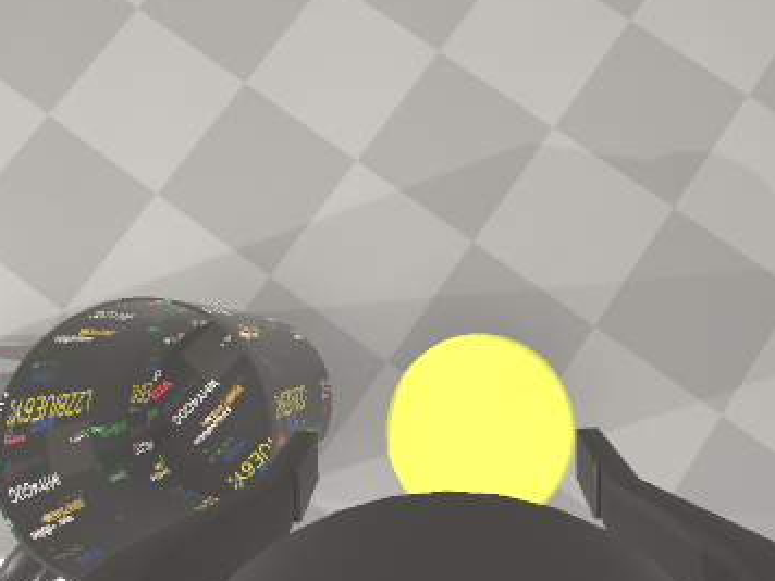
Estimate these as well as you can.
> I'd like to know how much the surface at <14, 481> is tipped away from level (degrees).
89
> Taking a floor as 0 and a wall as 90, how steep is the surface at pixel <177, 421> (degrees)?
0
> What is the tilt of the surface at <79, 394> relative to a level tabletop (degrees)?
89
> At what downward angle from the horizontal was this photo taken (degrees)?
83
